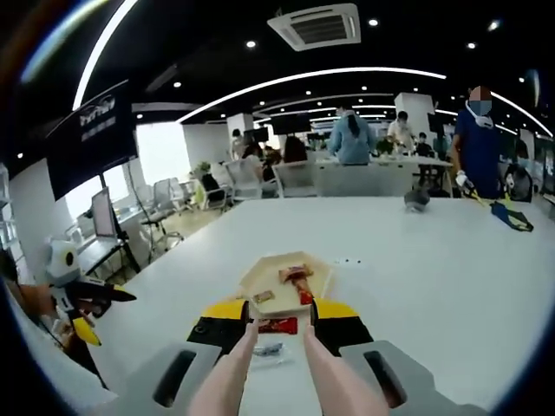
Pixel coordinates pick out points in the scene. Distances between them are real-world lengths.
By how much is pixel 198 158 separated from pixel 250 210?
5346mm

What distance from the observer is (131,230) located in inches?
63.78

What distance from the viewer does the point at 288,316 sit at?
322 millimetres

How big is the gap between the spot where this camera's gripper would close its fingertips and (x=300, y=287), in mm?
283

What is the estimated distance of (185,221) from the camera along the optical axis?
347.0cm

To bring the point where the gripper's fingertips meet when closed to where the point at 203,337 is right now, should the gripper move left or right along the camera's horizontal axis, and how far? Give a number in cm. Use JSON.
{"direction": "left", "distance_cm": 4.3}

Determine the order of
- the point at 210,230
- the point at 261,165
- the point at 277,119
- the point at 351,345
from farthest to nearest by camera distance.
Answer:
1. the point at 277,119
2. the point at 261,165
3. the point at 210,230
4. the point at 351,345

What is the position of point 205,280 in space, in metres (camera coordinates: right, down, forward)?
(-0.219, 0.189, 0.474)

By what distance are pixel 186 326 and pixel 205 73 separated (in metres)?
4.212

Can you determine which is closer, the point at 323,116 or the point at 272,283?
the point at 272,283

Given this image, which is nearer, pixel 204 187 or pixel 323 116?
pixel 204 187

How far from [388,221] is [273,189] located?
5.567ft

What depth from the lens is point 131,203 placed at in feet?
11.226

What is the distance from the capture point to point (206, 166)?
3650 millimetres

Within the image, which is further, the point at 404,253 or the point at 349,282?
the point at 404,253

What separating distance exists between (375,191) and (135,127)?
17.988ft

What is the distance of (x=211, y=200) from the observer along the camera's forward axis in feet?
7.981

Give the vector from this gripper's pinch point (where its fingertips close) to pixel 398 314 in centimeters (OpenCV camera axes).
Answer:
(22.0, 14.1, 14.0)

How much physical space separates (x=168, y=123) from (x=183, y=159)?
1.279 metres

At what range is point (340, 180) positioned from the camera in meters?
1.052

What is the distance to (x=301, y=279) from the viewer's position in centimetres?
41.5

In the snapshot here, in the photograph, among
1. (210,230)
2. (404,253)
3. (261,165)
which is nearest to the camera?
(404,253)

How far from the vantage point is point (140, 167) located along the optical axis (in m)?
3.668

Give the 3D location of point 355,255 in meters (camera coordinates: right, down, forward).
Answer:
(0.212, 0.115, 0.486)

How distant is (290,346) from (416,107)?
595.5 centimetres

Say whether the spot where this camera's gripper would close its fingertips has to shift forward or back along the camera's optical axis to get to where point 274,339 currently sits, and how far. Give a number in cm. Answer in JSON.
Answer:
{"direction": "forward", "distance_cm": 15.4}

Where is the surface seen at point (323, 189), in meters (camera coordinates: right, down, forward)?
(0.254, -0.154, 1.082)
